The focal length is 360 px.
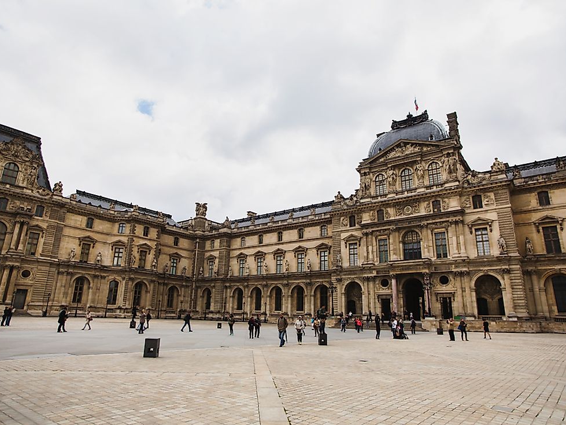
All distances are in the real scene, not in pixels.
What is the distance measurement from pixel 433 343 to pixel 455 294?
59.9 ft

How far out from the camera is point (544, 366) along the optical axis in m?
13.9

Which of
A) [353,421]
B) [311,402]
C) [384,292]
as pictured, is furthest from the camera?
[384,292]

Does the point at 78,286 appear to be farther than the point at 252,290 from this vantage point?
No

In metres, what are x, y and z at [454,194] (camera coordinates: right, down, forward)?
(20.39, -2.15, 42.33)

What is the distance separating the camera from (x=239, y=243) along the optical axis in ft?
210

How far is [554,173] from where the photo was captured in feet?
129

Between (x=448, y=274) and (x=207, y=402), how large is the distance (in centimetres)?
3895

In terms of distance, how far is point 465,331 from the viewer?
1083 inches

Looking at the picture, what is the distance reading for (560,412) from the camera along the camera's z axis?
7566mm

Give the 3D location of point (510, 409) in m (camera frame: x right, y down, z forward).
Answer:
(4.90, 4.24, 7.68)

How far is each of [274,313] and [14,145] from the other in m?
43.4

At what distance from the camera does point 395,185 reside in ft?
156

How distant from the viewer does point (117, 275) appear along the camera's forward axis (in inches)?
2074

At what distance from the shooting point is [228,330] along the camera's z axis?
33.6 meters

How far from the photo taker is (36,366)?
36.1ft

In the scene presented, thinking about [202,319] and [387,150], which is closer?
[387,150]

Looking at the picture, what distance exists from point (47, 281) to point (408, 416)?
2048 inches

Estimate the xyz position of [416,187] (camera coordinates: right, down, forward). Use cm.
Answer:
(1702, -312, 4541)

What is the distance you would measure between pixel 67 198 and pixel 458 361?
175ft

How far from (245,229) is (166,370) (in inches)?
2069

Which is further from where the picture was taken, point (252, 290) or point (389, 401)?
point (252, 290)

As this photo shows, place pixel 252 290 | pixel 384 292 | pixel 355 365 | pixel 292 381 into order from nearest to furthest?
pixel 292 381
pixel 355 365
pixel 384 292
pixel 252 290
